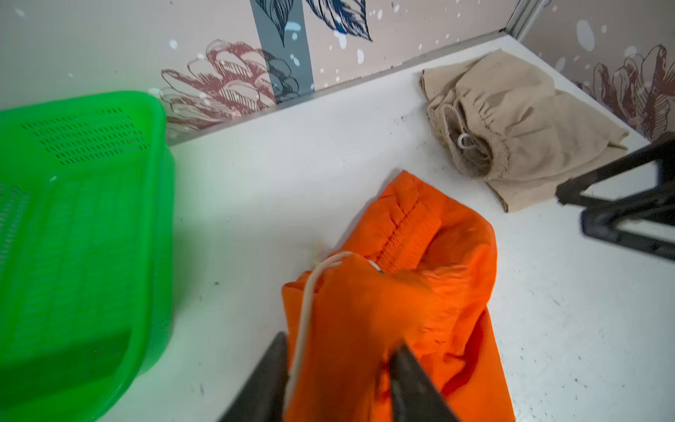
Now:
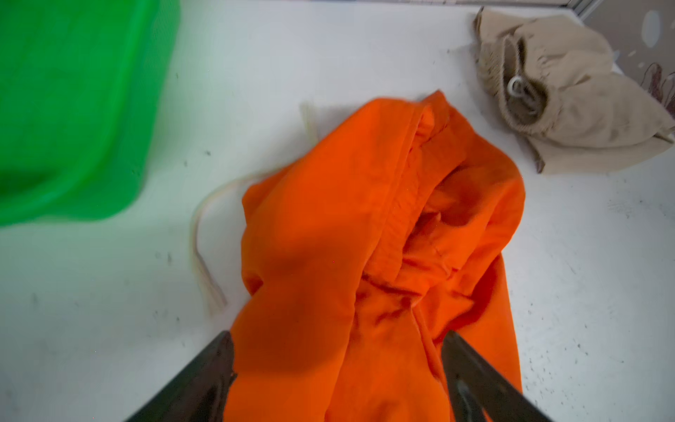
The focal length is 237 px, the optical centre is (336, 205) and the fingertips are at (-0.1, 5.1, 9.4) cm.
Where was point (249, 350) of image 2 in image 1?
out of view
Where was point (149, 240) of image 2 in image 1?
[184, 377]
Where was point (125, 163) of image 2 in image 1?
[156, 329]
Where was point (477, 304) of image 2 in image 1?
[468, 363]
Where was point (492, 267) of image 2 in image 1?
[479, 323]
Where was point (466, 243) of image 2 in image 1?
[450, 312]
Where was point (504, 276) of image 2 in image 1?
[491, 329]
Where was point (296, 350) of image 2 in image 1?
out of view
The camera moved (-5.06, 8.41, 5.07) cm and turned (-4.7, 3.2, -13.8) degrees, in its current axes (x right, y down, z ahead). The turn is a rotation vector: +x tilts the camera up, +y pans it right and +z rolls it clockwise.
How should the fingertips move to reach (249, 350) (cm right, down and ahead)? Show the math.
In image 1: out of view, so can't triangulate
Estimated depth ~ 15.6 cm
Right of the camera ~ -5.7 cm
Down from the camera ~ 8.9 cm
Offset = (right, down, depth) - fingertips = (-5.7, 8.9, 15.6) - (-0.1, 5.1, 9.4) = (-5.6, 3.8, 6.2) cm
Would closing now pinch that exact spot? no
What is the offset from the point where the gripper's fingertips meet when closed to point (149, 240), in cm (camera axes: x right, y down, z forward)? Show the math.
In image 1: (184, 377)
Lens distortion: small, but non-square pixels can throw off triangulation
Estimated depth ~ 22.4 cm
Right of the camera ~ -17.7 cm
Down from the camera ~ 3.0 cm
Offset = (right, down, depth) - fingertips = (-17.7, 3.0, 22.4) - (-0.1, 5.1, 9.4) = (-17.6, -2.1, 13.0) cm
Would closing now pinch that exact spot? no
